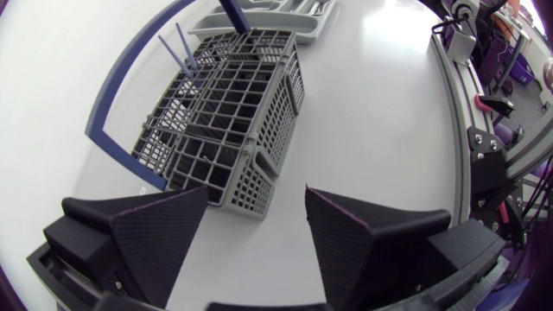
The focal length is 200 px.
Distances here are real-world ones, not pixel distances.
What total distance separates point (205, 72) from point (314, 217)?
7.83 inches

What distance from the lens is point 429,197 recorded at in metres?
0.187

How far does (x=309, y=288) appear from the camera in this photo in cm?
18.3

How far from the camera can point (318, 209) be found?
8.2 centimetres

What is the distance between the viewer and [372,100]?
276 mm

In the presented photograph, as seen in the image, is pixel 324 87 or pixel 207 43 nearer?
pixel 207 43

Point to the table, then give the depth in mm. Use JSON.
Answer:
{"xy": [371, 112], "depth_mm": 267}

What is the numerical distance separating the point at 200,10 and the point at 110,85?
0.813 metres

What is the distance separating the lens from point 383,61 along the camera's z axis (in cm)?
30.5

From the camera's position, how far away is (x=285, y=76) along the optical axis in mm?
200

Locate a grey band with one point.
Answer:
(453, 94)

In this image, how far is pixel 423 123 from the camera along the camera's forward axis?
0.233m

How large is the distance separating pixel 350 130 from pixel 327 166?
6.3 cm

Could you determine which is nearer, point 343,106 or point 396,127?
point 396,127

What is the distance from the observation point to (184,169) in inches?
6.57

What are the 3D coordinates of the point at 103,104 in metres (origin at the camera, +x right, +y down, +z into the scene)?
(-0.108, -0.024, 0.093)

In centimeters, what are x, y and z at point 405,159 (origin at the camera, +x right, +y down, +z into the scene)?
(18.9, 2.5, 22.2)

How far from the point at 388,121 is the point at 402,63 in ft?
0.493

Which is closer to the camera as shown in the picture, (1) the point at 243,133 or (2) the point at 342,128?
(1) the point at 243,133
